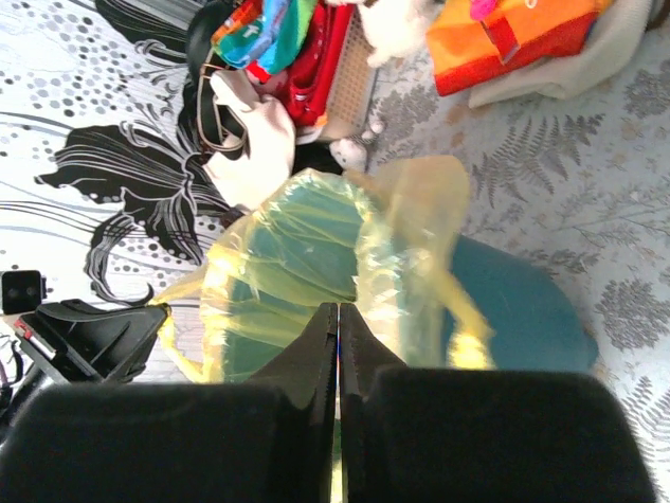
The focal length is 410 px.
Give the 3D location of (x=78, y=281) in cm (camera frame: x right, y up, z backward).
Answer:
(-47.8, -5.5, -76.0)

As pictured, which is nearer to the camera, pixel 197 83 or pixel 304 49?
pixel 304 49

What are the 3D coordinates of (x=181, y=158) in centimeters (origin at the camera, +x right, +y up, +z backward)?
(-32.8, 19.9, -88.0)

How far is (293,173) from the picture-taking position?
0.74 m

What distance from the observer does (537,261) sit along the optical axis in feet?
1.43

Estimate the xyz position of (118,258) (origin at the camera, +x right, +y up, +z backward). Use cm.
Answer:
(-42.6, -1.5, -80.2)

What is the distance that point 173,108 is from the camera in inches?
34.30

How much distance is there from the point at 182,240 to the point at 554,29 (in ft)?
2.45

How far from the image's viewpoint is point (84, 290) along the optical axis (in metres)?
0.77

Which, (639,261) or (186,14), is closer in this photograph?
(639,261)

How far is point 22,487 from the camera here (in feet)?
0.10

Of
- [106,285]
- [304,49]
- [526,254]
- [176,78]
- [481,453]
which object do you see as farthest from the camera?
[176,78]

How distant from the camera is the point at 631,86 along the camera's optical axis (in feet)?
1.27

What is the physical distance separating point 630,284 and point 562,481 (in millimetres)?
414

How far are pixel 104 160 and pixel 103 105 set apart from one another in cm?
10.6

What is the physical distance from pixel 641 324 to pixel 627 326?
1.2 cm

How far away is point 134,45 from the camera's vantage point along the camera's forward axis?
0.83 m

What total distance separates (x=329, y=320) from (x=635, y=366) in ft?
1.16

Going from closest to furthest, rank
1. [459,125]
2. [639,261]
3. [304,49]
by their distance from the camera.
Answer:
[639,261] → [459,125] → [304,49]

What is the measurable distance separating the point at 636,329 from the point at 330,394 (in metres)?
0.38

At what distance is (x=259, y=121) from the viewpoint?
0.68 metres

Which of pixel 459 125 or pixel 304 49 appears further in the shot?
pixel 304 49

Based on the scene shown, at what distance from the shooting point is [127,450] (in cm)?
3.1
